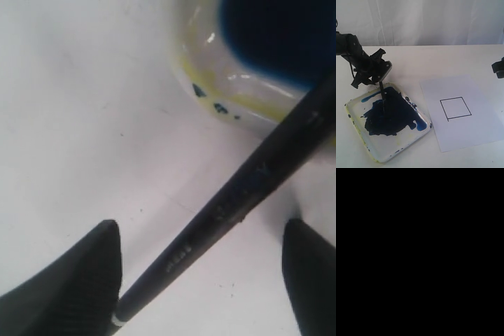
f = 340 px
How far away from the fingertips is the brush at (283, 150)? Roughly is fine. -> around 2 inches
